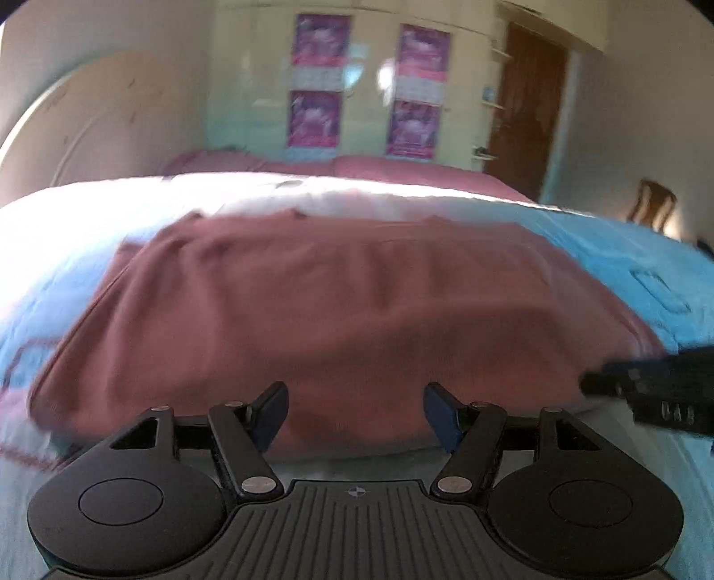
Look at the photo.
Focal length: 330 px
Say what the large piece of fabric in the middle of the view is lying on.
The fabric is lying on a bed with a light blue and white cover.
Would you say the dusty-pink garment @ <348, 308> lies more than 50 centimeters from where the camera is? True or false?
false
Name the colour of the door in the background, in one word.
Brown
How far is the spot at pixel <206, 387> from me, looking through this camera?
14.8 centimeters, roughly.
Please report the distance between the lens and the spot at pixel <312, 280>.
Close to 23.3 centimeters.
Depth to the brown door @ <527, 112>, please.
Roughly 250.1 centimeters.
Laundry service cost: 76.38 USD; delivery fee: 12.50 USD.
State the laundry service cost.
76.38 USD
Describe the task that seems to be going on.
A gripper seems to be about to handle or fold a piece of clothing or cloth laid out on a bed.
